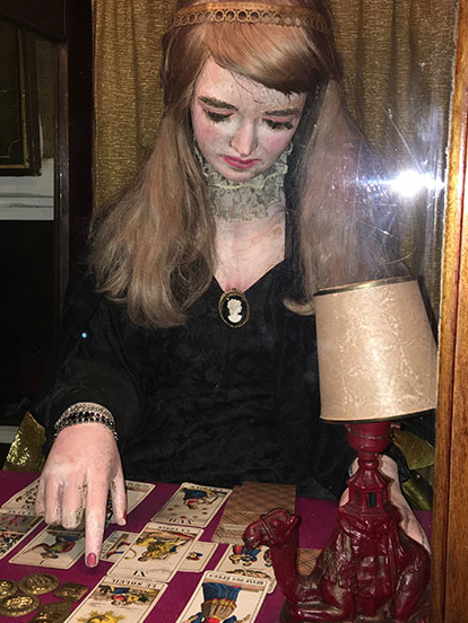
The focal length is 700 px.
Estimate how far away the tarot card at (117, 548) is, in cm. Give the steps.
Edges: (128, 531), (102, 560)
Real size: about 5.7 cm
Size in pixels = sqrt((128 - 102)^2 + (560 - 531)^2) = 39 px
Distance = focal length * real size / size in pixels = 700 * 5.7 / 39 = 102.3 cm
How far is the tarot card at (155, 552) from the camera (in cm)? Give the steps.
Edges: (108, 573), (202, 530)
Real size: about 14.7 cm
Size in pixels = sqrt((202 - 108)^2 + (573 - 530)^2) = 103 px
Distance = focal length * real size / size in pixels = 700 * 14.7 / 103 = 99.9 cm
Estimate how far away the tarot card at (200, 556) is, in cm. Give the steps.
Edges: (178, 570), (217, 544)
Real size: about 6.6 cm
Size in pixels = sqrt((217 - 178)^2 + (570 - 544)^2) = 47 px
Distance = focal length * real size / size in pixels = 700 * 6.6 / 47 = 98.3 cm
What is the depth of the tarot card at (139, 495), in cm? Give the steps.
Edges: (128, 481), (128, 514)
Real size: about 4.9 cm
Size in pixels = 514 - 481 = 33 px
Distance = focal length * real size / size in pixels = 700 * 4.9 / 33 = 103.9 cm
